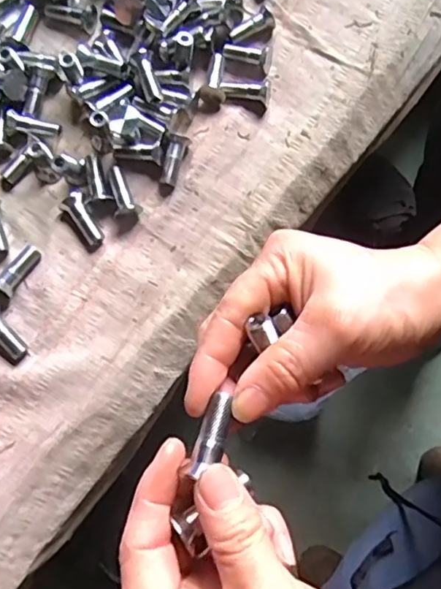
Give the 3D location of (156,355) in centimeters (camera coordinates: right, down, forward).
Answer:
(-4.1, 3.9, 38.3)

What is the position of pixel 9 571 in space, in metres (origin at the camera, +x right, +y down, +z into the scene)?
(-0.127, 0.167, 0.372)

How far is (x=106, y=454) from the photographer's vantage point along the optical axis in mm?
385

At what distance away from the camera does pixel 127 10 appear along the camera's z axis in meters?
0.401

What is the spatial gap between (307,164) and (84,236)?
0.164 m

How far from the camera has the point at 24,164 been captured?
1.304 ft

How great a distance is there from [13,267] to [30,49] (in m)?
0.160

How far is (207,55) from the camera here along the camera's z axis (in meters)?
0.415

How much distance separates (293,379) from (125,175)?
228 millimetres

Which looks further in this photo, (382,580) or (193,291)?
(382,580)

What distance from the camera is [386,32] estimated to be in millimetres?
418

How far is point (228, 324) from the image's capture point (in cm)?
24.0

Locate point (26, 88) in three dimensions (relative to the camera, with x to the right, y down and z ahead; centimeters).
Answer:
(-13.6, -14.4, 40.2)

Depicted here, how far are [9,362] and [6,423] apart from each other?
0.037 meters

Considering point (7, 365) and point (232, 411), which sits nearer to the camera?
point (232, 411)

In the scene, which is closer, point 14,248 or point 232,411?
point 232,411

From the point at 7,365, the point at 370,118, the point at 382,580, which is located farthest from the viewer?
the point at 382,580

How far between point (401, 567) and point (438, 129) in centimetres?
35.0

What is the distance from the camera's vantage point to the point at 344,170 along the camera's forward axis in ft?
1.421

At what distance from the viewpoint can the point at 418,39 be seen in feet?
1.396

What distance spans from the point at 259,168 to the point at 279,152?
0.019 metres

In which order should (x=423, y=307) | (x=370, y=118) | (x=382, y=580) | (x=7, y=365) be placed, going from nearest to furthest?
(x=423, y=307) < (x=7, y=365) < (x=370, y=118) < (x=382, y=580)

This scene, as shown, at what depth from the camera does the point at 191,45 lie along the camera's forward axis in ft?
1.270
